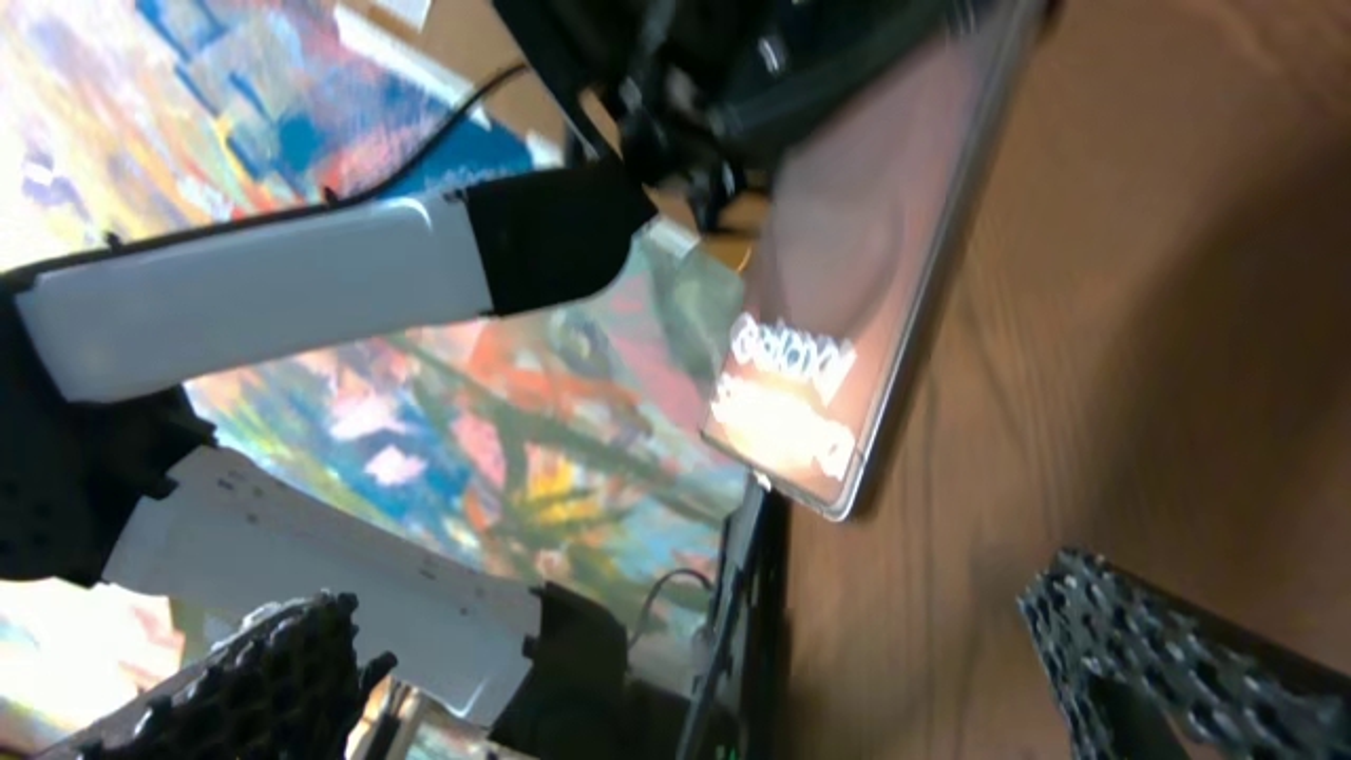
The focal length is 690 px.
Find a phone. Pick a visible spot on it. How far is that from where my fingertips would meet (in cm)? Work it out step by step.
Where the fingertips would meet: at (667, 628), depth ≈ 9.5 cm
Phone: at (879, 182), depth ≈ 16.0 cm
Forward = object depth − fingertip depth = 16.0 − 9.5 = 6.5 cm
Right of the fingertips ≈ 5.0 cm
Down from the fingertips ≈ -8.0 cm
Total distance = √(forward² + right² + down²) = √(6.5² + 5.0² + (-8.0)²) = 11.5 cm
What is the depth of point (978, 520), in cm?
36.6
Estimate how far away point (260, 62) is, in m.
0.793
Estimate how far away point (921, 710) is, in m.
0.336
